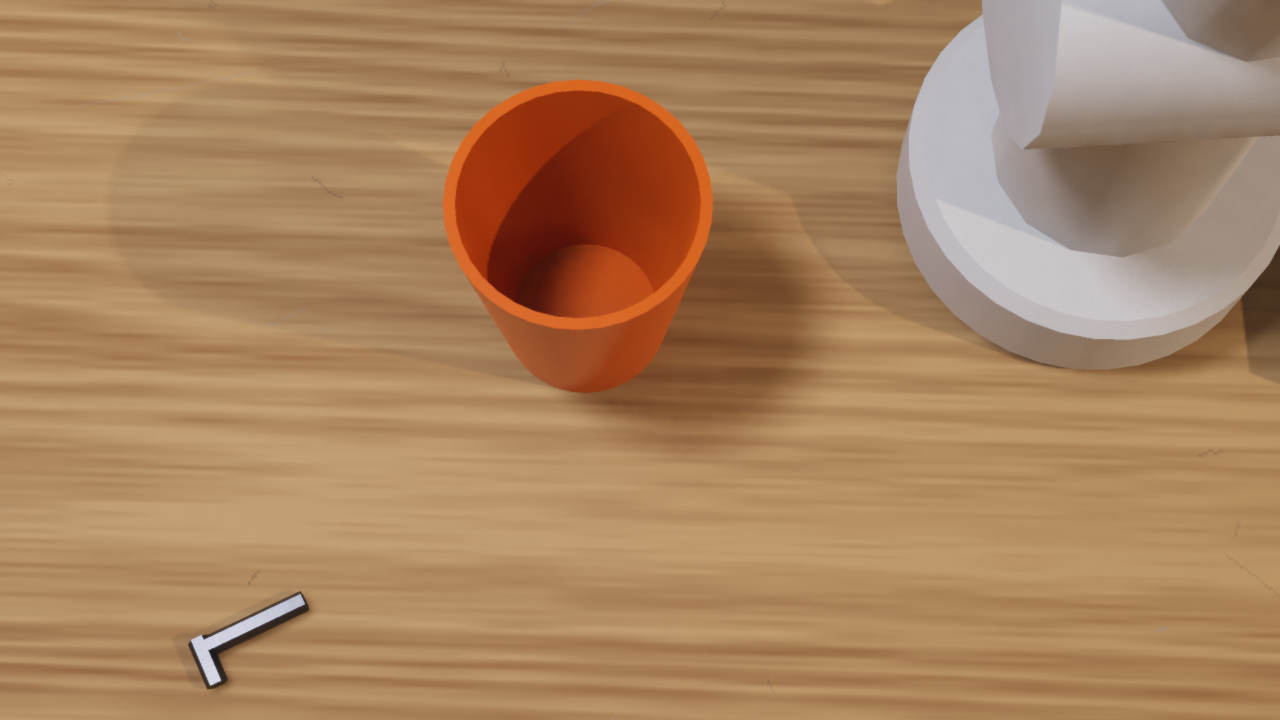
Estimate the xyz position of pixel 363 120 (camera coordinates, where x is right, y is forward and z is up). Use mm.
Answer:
(-83, 593, 72)

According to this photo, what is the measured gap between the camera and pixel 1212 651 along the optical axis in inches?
21.41

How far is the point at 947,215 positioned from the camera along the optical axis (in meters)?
0.55

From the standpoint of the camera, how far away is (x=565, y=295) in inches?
22.50

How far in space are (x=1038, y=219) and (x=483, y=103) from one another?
0.559 ft

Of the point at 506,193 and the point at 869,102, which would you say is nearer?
the point at 506,193

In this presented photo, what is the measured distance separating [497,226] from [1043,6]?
17.2cm

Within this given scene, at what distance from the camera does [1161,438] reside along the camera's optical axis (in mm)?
563

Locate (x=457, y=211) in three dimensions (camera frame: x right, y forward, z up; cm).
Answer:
(-4.6, 49.5, 3.7)

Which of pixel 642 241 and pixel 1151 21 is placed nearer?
pixel 1151 21

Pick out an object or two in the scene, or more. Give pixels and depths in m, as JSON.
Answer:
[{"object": "hex key", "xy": [240, 634], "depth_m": 0.539}]

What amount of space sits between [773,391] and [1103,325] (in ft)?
0.31

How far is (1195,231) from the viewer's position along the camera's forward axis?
0.55 metres

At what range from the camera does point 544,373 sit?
55.1 centimetres

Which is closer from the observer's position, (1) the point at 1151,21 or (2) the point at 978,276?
(1) the point at 1151,21

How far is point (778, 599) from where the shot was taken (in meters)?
0.55

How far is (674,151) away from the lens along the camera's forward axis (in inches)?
19.88

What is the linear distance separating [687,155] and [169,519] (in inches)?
7.20
